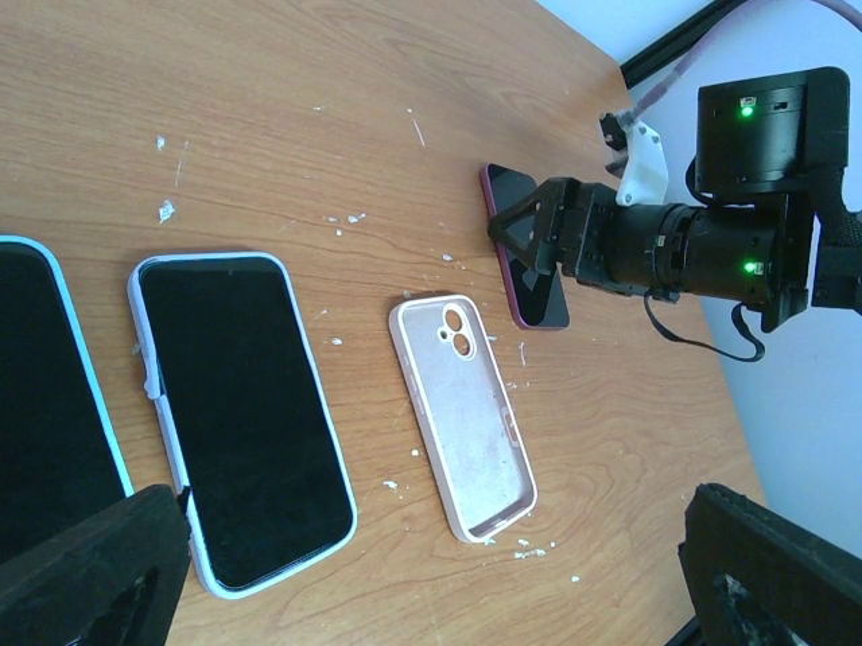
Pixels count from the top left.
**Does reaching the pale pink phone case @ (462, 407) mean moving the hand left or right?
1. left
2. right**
2

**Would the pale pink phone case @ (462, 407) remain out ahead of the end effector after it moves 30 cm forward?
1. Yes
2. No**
2

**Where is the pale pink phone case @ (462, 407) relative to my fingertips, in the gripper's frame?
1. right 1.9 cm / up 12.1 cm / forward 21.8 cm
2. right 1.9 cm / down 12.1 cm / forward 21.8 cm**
2

